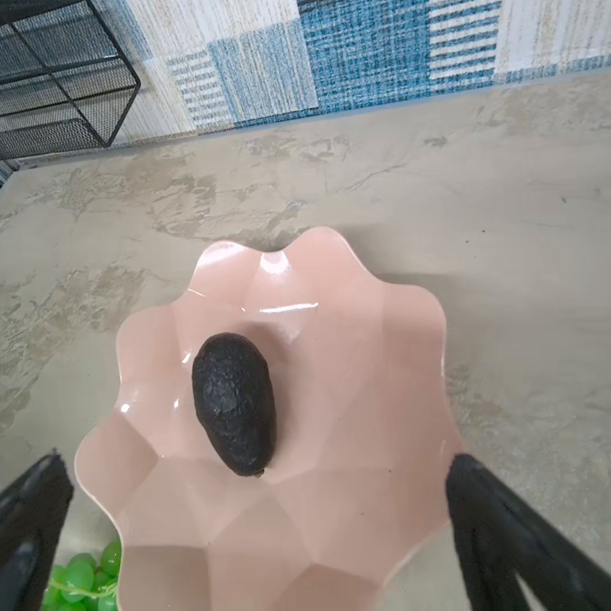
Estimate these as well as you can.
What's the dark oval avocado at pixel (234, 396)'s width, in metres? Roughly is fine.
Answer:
I'd put it at 0.05 m.
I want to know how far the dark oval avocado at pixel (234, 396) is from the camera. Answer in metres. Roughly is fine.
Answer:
0.26 m.
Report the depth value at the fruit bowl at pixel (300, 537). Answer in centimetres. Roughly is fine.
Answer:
23 cm, roughly.
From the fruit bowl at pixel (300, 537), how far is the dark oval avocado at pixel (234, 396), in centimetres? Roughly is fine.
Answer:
That's roughly 9 cm.
